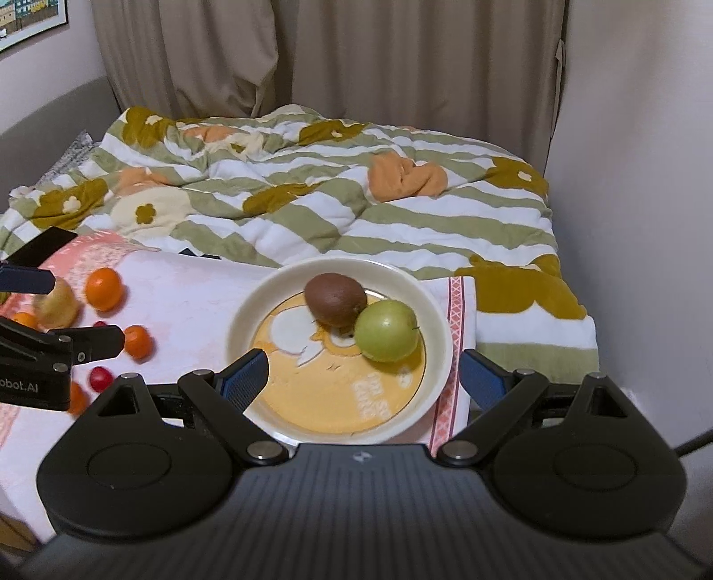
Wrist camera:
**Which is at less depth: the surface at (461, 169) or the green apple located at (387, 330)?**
The green apple located at (387, 330)

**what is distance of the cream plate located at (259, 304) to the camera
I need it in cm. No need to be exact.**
32 cm

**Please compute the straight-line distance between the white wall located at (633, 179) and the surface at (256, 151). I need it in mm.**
1095 mm

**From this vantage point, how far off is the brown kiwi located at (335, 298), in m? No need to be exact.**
0.29 m

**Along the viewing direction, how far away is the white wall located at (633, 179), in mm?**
537 mm

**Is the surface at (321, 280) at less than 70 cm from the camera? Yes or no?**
Yes

